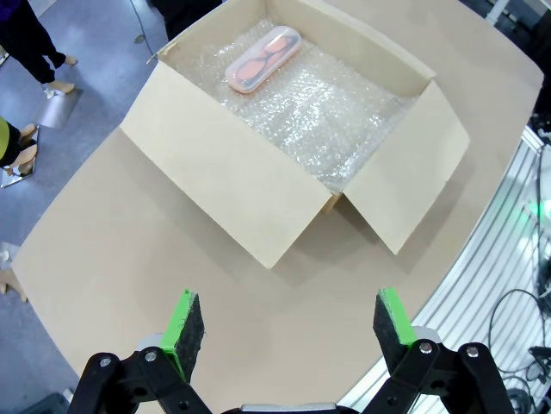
sensor-to-box seen at (232, 186) distance (cm) ... 40.5
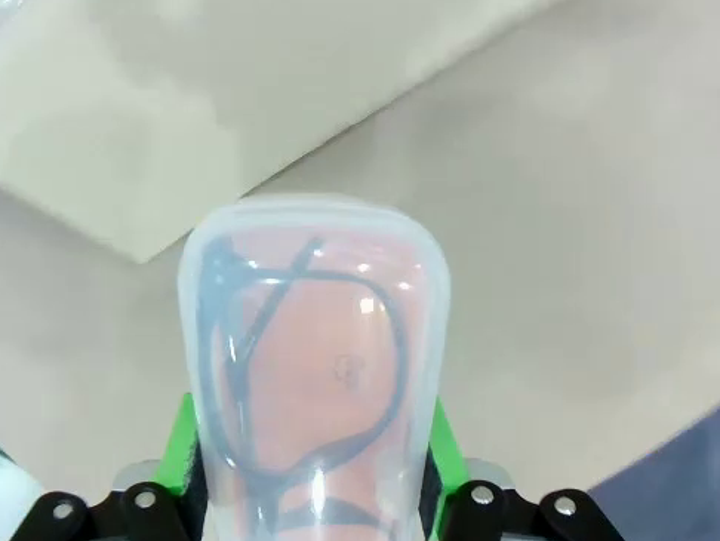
sensor-to-surface at (337, 294) distance (cm) ... 11.8
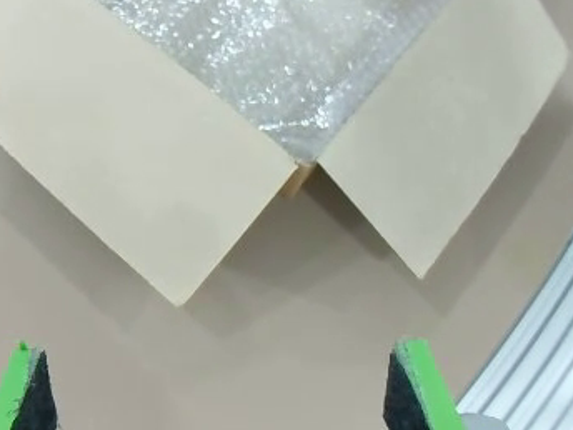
sensor-to-surface at (197, 145) distance (cm) ... 38.1
